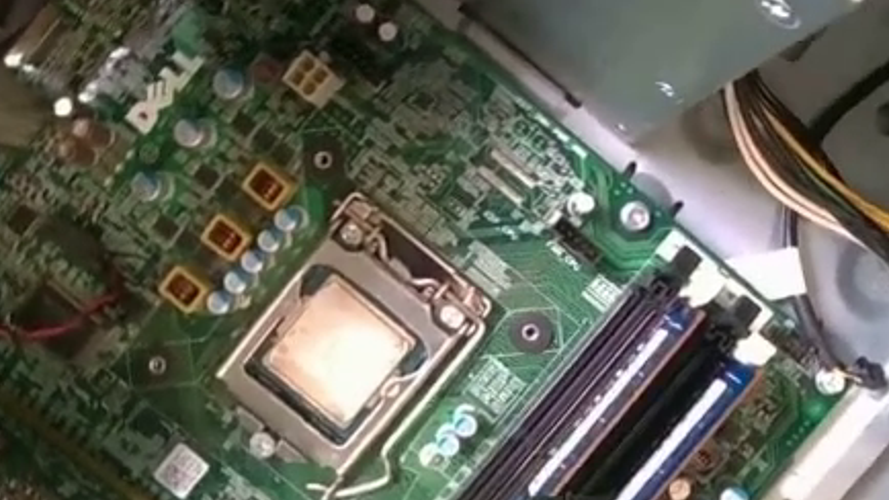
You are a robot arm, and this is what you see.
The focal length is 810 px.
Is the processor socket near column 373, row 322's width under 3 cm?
no

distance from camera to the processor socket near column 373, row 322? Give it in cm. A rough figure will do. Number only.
22

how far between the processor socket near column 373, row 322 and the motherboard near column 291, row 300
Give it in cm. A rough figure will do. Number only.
2

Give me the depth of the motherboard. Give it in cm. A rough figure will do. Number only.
22

